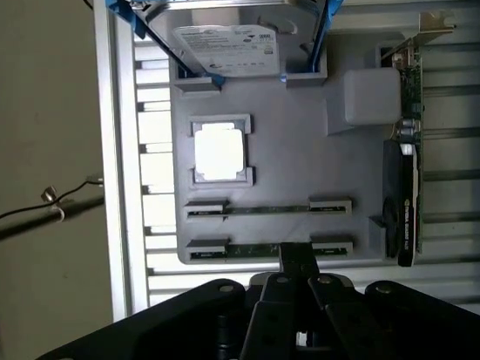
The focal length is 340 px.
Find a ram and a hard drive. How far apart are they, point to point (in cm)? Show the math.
Ram: at (249, 250), depth ≈ 31.5 cm
Hard drive: at (232, 43), depth ≈ 21.8 cm
Gap across the image ≈ 15.9 cm
Depth gap = 31.5 − 21.8 = 9.7 cm
Total distance = √(gap across the image² + depth gap²) = √(15.9² + 9.7²) = 18.6 cm
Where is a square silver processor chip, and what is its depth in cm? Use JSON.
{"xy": [221, 155], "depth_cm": 30.1}
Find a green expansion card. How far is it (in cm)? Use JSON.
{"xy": [409, 171], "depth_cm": 23.8}
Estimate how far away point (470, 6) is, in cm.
31.1
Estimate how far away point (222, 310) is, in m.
0.097
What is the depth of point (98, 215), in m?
1.234
